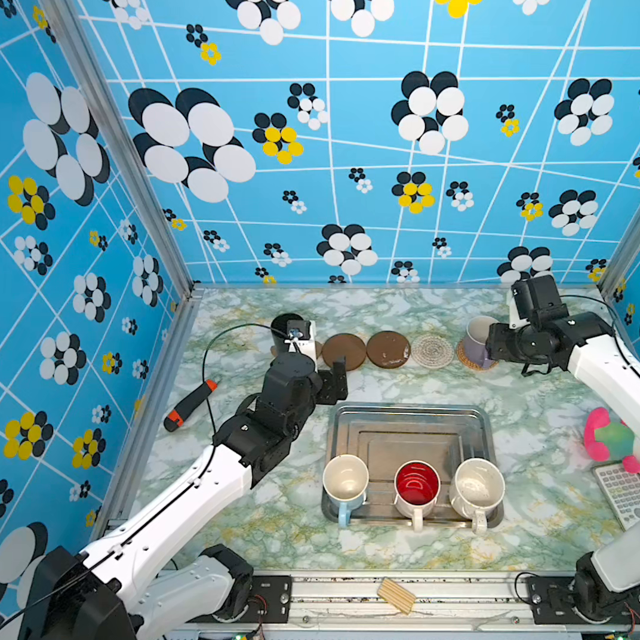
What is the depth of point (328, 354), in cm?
108.0
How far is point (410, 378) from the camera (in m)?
1.040
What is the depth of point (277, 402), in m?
0.579
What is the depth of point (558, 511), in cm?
84.9
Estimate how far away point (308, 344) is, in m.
0.689
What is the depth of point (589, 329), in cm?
59.5
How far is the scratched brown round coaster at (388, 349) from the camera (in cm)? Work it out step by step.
Real size: about 10.7 cm
Opposite edges: (366, 349), (410, 349)
Size in the image = 410 - 366 = 44 px
Focal length: about 440 px
Depth = focal length * real size / size in the image = 440 * 10.7 / 44 = 107.0 cm
